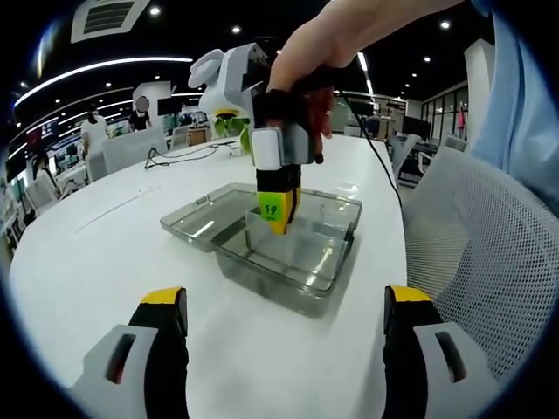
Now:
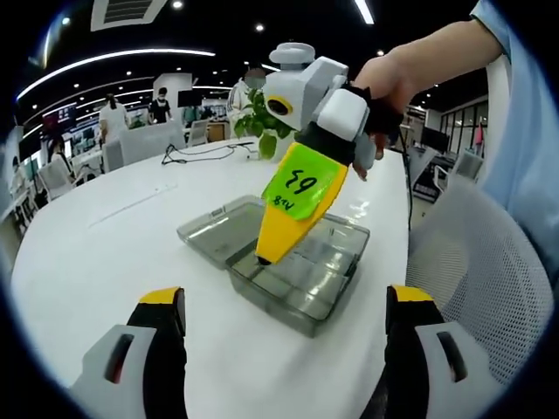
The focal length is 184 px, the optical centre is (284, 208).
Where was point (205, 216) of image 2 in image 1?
[189, 205]
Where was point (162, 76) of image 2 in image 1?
[141, 86]
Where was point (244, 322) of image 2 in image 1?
[237, 307]
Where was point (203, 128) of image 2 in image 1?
[184, 135]
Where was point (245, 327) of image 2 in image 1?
[239, 313]
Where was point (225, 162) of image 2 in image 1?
[208, 161]
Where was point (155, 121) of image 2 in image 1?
[136, 130]
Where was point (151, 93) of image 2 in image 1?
[131, 104]
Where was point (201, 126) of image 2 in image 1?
[182, 132]
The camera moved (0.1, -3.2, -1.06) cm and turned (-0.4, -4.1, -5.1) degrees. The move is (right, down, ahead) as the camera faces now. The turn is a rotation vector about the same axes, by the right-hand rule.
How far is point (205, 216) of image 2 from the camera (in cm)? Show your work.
In image 1: (189, 205)
Lens distortion: too large to triangulate
Depth ≈ 27.8 cm
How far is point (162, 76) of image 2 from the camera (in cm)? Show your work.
In image 1: (141, 86)
Lens distortion: too large to triangulate
Depth ≈ 325.9 cm
